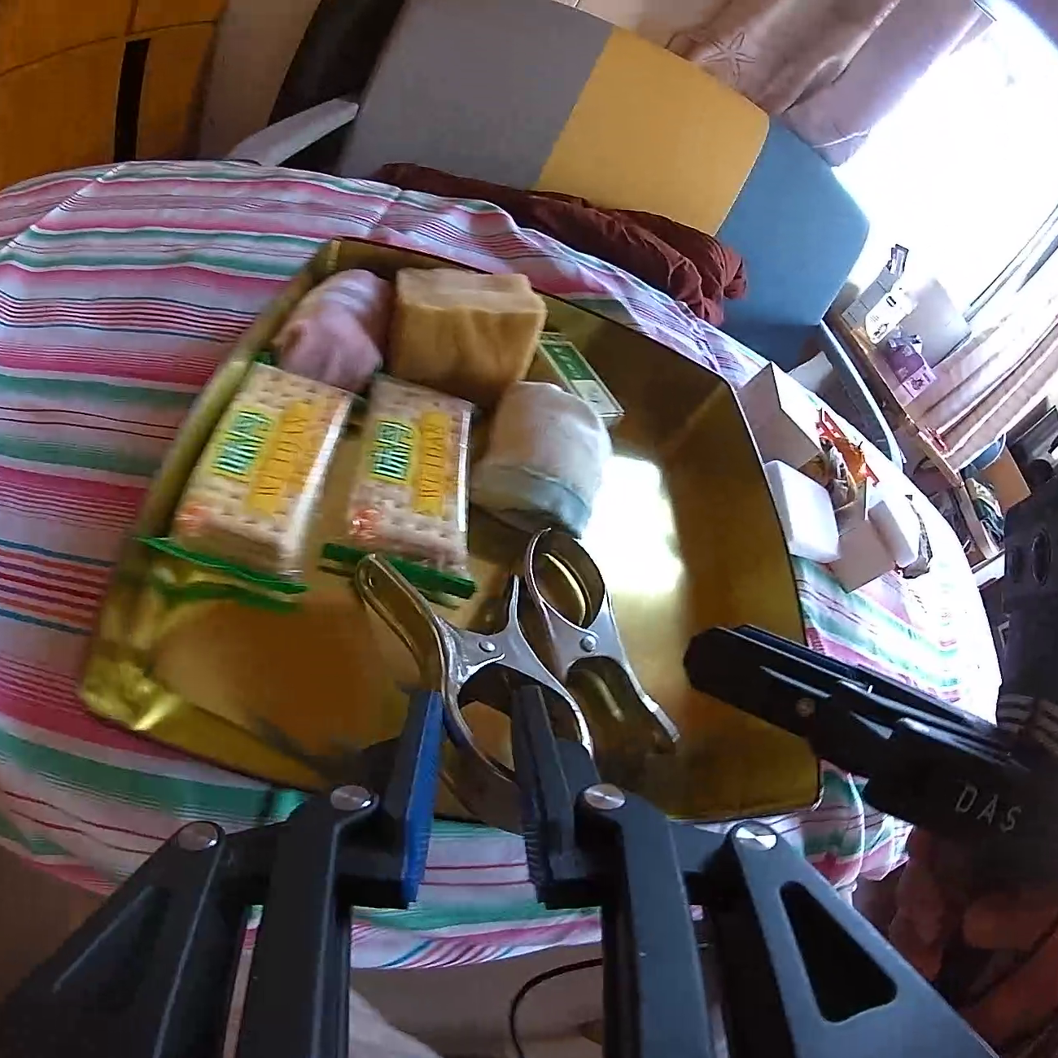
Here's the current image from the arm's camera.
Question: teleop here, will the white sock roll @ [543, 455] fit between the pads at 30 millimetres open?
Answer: no

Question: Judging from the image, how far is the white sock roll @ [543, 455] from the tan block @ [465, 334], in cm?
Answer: 7.1

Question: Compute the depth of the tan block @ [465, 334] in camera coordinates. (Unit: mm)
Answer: 220

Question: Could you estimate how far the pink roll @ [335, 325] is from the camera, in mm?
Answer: 208

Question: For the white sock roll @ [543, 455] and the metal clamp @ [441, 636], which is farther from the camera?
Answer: white sock roll

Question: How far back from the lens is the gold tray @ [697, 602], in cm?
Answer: 25.7

